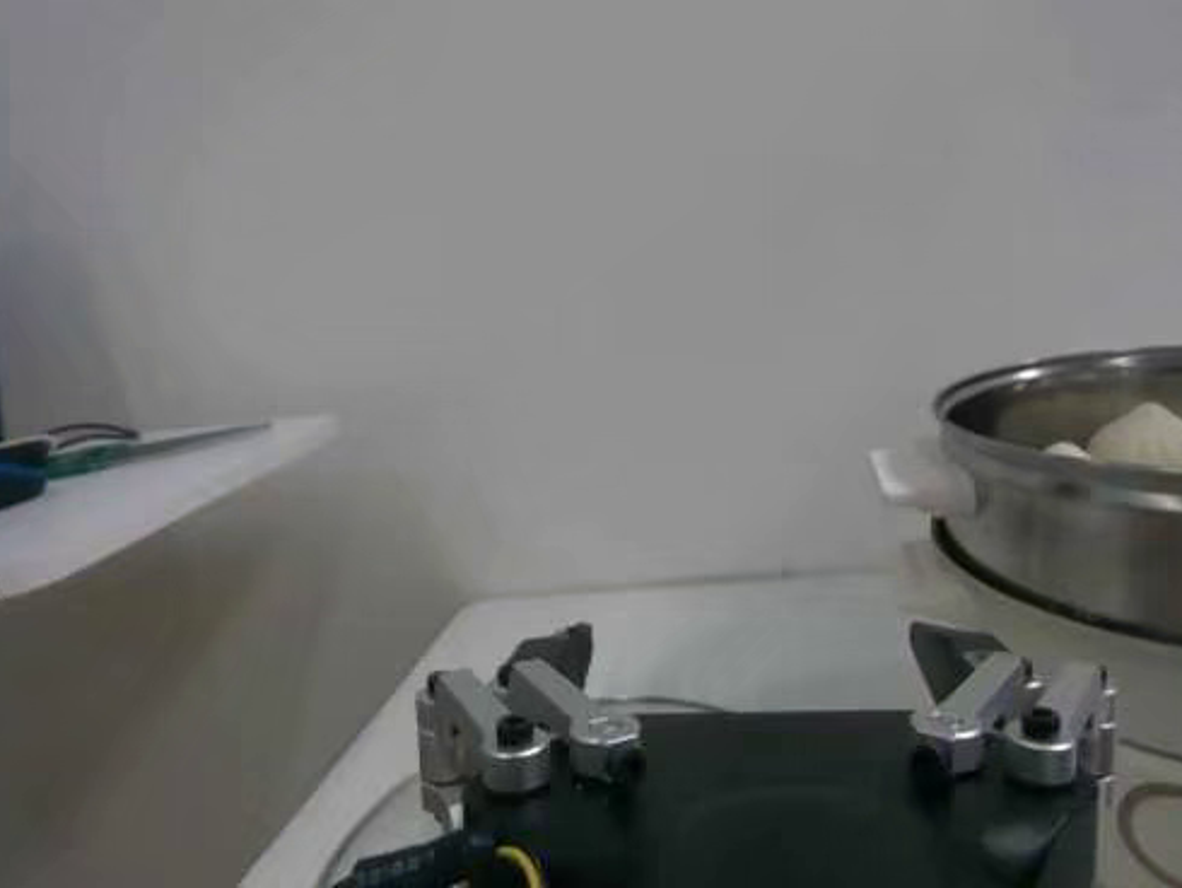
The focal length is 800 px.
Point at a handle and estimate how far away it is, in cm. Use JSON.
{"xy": [922, 481], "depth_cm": 39.5}
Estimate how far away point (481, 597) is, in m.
0.798
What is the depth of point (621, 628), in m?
0.705
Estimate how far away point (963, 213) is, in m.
0.679
